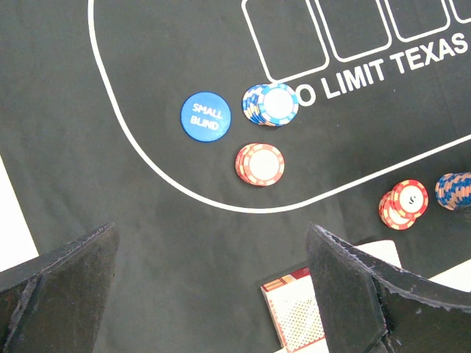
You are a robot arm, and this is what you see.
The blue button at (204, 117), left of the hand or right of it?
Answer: Left
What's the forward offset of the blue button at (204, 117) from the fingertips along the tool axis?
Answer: 16.7 cm
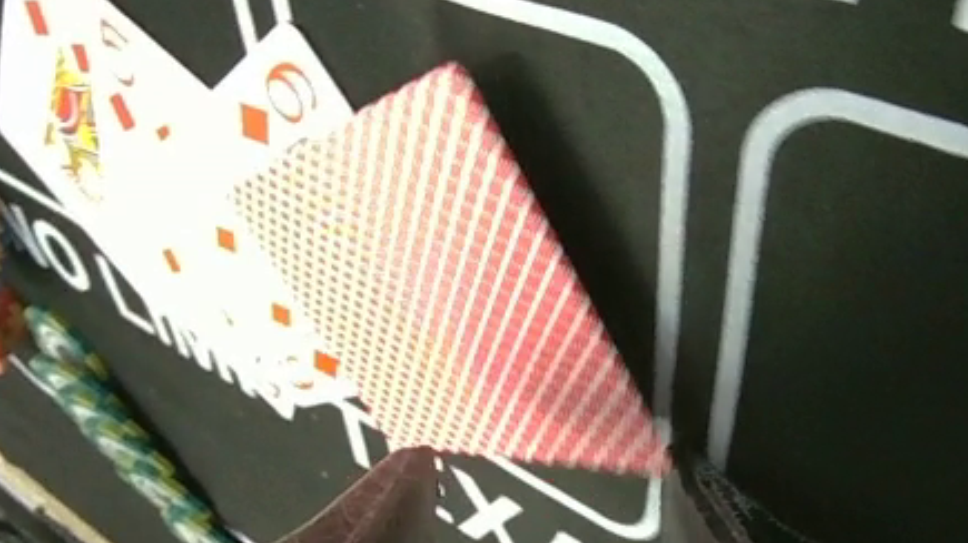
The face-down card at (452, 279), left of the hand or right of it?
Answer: Left
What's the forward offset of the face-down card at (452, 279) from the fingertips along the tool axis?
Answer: 2.8 cm
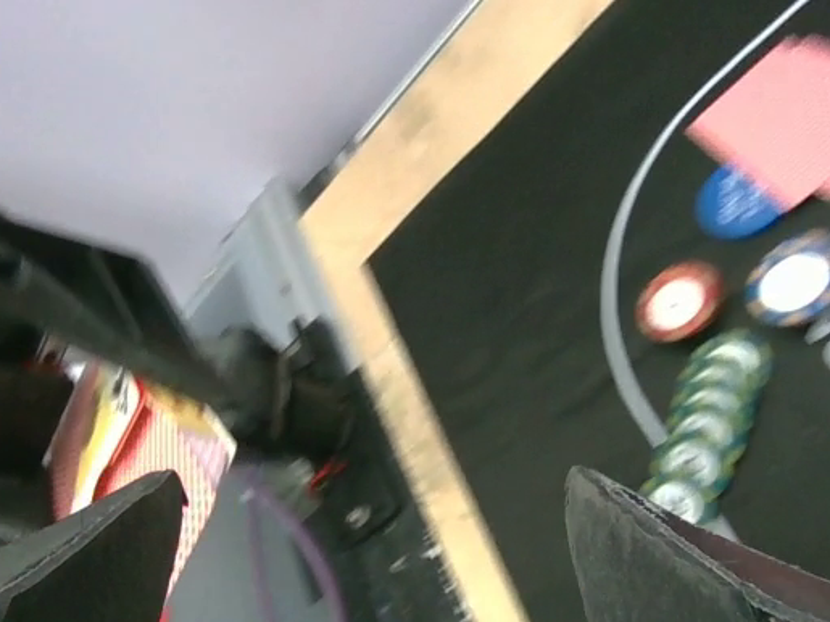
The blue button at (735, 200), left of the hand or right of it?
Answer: Right
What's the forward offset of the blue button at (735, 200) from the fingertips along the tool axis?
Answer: 26.3 cm
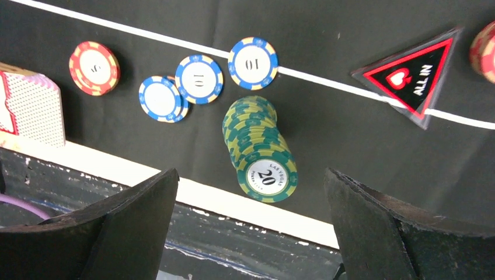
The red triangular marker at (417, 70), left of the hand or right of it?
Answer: Right
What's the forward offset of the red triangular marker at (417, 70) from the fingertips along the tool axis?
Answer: 7.5 cm
